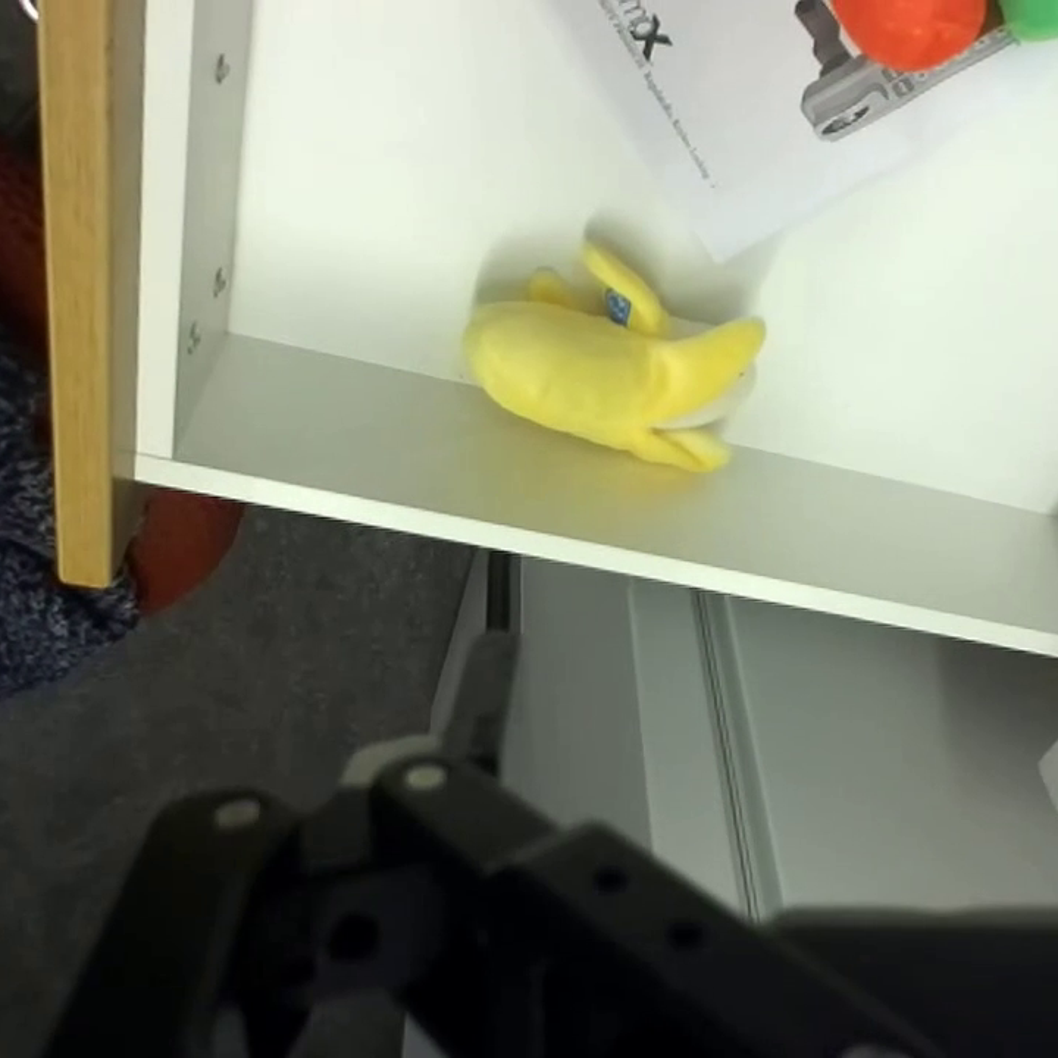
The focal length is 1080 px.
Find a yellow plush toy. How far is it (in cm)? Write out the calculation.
Location: (604, 369)
Edge pixels: (481, 306), (746, 394)
Size in pixels = sqrt((746 - 481)^2 + (394 - 306)^2) = 279 px
Real size ≈ 11.5 cm
Depth = focal length * real size / size in pixels = 1080 * 11.5 / 279 = 44.5 cm
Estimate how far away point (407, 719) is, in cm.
175.7
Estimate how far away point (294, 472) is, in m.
0.415
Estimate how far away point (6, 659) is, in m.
0.873
